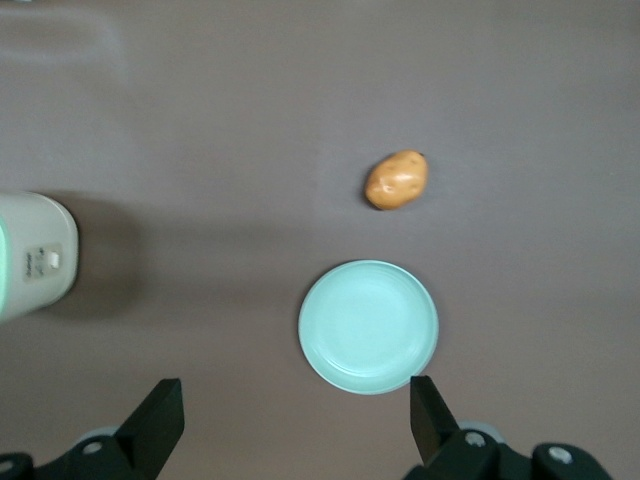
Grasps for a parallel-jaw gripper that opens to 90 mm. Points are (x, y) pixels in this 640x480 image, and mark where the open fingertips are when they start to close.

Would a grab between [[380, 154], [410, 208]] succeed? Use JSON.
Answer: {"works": true}

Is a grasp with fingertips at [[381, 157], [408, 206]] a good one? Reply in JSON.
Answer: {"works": true}

